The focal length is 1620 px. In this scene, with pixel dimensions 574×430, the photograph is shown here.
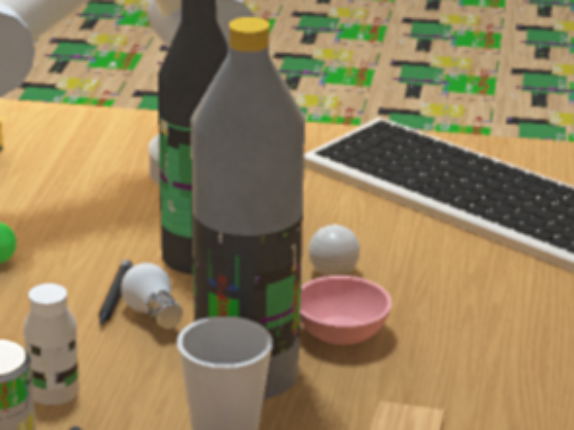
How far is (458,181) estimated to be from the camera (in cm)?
165.1

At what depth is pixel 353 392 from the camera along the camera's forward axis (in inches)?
52.82

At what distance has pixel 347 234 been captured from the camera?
1.488 metres

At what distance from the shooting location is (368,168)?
1.672 metres

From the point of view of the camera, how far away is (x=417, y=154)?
1.702 m

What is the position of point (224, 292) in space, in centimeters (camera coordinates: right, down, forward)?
(-4.9, 6.2, 128.2)

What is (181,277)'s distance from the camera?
4.930 ft

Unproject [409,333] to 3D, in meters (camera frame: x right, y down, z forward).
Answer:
(0.106, 0.104, 1.424)

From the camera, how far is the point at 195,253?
129.4 centimetres

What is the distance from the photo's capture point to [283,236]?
1.266m

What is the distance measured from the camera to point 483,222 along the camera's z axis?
1578 millimetres
